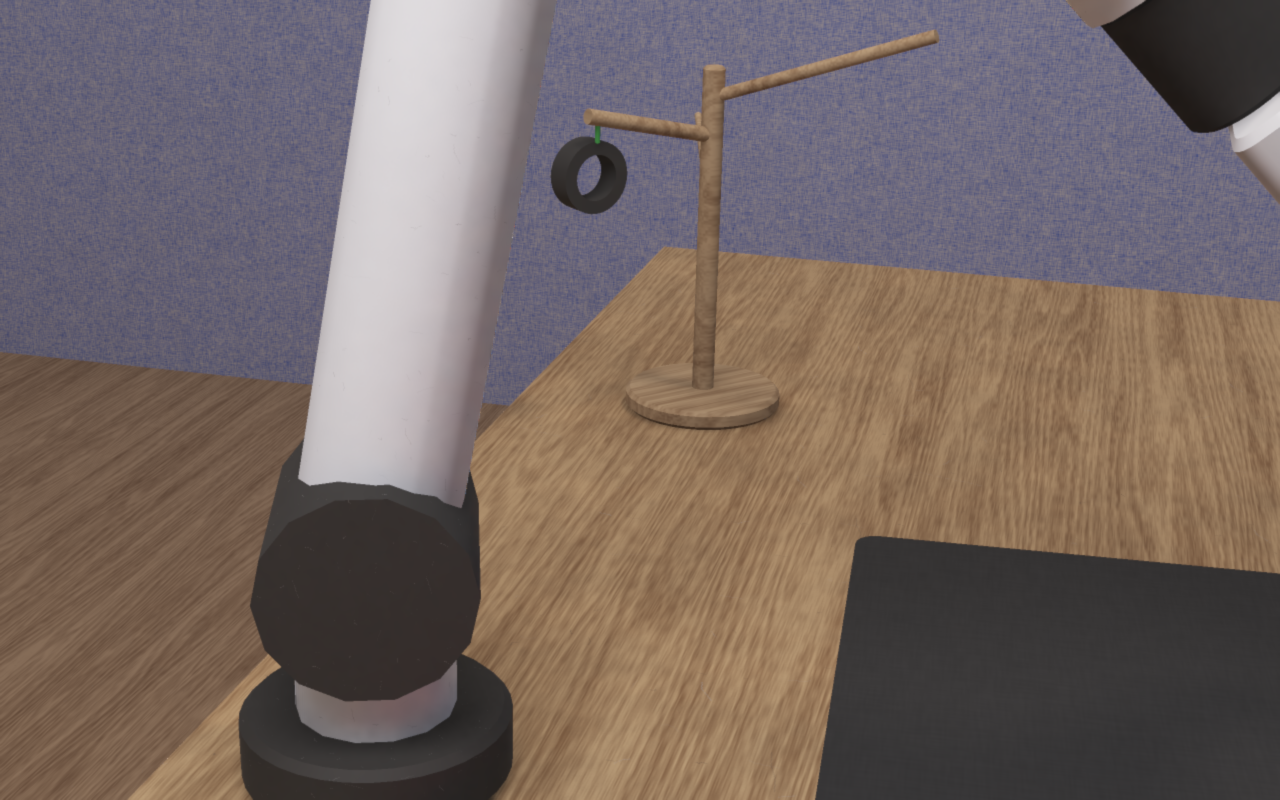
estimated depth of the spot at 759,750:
85.7 cm
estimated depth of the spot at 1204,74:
75.3 cm
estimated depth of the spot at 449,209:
71.1 cm
